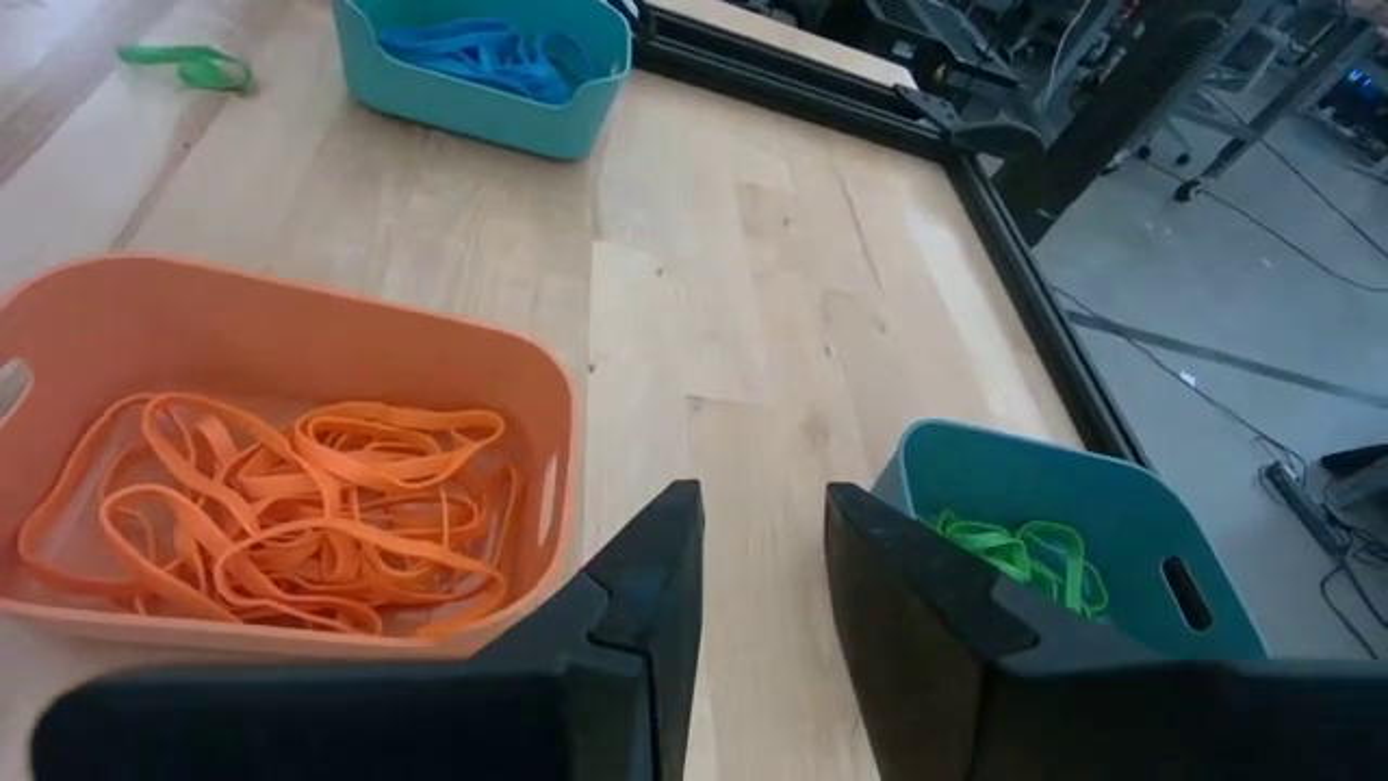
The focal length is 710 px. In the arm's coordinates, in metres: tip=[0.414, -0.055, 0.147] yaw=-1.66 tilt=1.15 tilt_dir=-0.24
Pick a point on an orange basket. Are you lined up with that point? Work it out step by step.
Orange basket: pixel (133, 324)
Going straight down, the gripper lands: below the picture
Error right in the picture ≈ -0.159 m
Error up in the picture ≈ 0.100 m
Picture right, in the arm's axes = (cos(yaw), sin(yaw)) = (cos(-1.66), sin(-1.66)) = (-0.089, -0.996)
Picture up, in the arm's axes = (-sin(yaw), cos(yaw)) = (0.996, -0.089)
Move = error right · picture right + error up · picture up = -0.159 · (-0.089, -0.996) + 0.100 · (0.996, -0.089) = (0.114, 0.149) m
Target = tip + move = (0.414, -0.055) + (0.114, 0.149) = (0.528, 0.094) m
Distance to move = √(0.114² + 0.149²) = 0.188 m
Lined up (within 0.02 m)? 0.188 ≥ 0.02, so no
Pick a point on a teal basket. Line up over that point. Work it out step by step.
Teal basket: pixel (413, 94)
Going straight down, the gripper lands: below the picture
Error right in the picture ≈ -0.132 m
Error up in the picture ≈ 0.304 m
Picture right, in the arm's axes = (cos(yaw), sin(yaw)) = (cos(-1.66), sin(-1.66)) = (-0.089, -0.996)
Picture up, in the arm's axes = (-sin(yaw), cos(yaw)) = (0.996, -0.089)
Move = error right · picture right + error up · picture up = -0.132 · (-0.089, -0.996) + 0.304 · (0.996, -0.089) = (0.315, 0.104) m
Target = tip + move = (0.414, -0.055) + (0.315, 0.104) = (0.729, 0.049) m
Distance to move = √(0.315² + 0.104²) = 0.332 m
Lined up before the move (within 0.02 m)? 0.332 ≥ 0.02, so no
